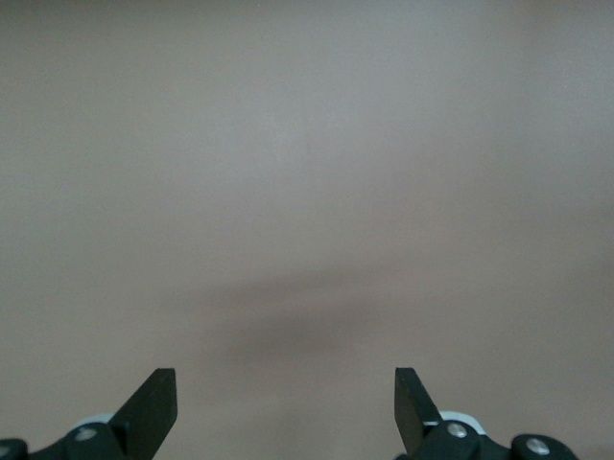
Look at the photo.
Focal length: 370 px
the surface at x=552, y=289 or the surface at x=51, y=20 in front:
The surface at x=51, y=20.
the surface at x=530, y=161 distance from lens:
58 cm.
depth of the surface at x=42, y=212:
55 cm.
